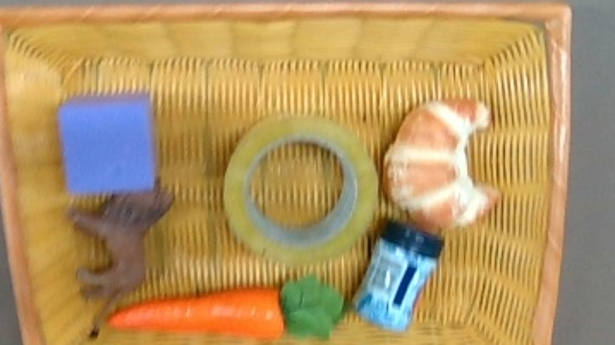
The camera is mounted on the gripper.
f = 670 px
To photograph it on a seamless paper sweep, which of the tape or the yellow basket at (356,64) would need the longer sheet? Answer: the yellow basket
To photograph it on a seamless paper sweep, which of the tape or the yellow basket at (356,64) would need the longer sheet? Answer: the yellow basket
